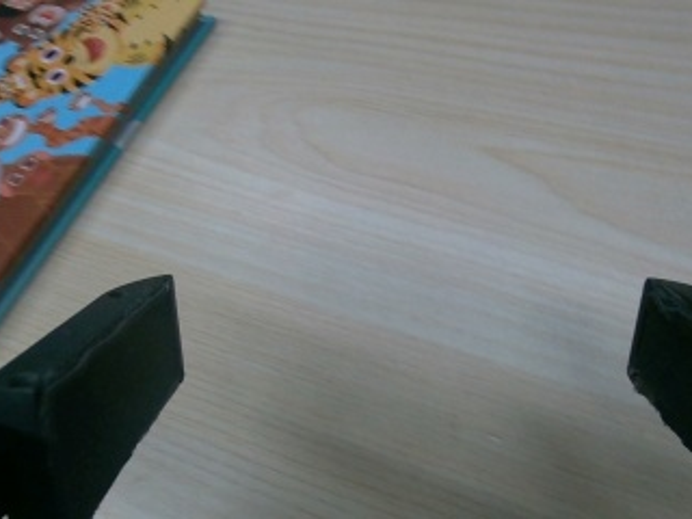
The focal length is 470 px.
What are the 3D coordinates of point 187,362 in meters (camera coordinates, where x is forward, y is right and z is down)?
(0.132, -0.044, 0.029)

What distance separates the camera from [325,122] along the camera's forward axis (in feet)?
0.556

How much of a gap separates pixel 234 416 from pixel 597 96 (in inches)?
6.12

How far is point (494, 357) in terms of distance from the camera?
0.121m

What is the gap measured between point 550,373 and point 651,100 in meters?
0.105

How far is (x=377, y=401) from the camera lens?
120mm

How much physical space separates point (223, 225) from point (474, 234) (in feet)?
0.259

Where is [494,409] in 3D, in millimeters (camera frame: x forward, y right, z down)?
(115, 37, 37)

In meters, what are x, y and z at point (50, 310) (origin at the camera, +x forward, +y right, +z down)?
(0.146, -0.091, 0.016)

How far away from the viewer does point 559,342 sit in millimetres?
121

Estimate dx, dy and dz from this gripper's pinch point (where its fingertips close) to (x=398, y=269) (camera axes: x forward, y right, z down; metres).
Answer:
(0.025, 0.003, -0.004)

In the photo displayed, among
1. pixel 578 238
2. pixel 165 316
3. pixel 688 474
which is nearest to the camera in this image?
pixel 165 316

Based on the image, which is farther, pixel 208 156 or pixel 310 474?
pixel 208 156

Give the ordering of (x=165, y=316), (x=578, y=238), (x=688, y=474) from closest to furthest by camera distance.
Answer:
(x=165, y=316), (x=688, y=474), (x=578, y=238)

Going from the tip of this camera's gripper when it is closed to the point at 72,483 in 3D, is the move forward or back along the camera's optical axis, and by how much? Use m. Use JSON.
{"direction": "back", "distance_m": 0.052}

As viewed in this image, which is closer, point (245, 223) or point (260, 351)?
point (260, 351)

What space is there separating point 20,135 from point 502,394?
0.186 m

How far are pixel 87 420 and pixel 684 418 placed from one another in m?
0.089

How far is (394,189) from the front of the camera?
0.151 m

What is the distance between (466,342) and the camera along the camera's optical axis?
124mm

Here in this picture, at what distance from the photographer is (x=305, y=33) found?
7.67 inches

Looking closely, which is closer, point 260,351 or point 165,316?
point 165,316

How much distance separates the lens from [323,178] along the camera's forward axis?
0.515 ft

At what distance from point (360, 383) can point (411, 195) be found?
0.201 ft

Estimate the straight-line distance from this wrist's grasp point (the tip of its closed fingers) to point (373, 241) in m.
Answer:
0.033

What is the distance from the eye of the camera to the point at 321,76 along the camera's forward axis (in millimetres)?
181

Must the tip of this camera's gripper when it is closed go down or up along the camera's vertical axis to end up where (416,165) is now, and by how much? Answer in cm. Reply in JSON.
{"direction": "up", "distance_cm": 3.7}
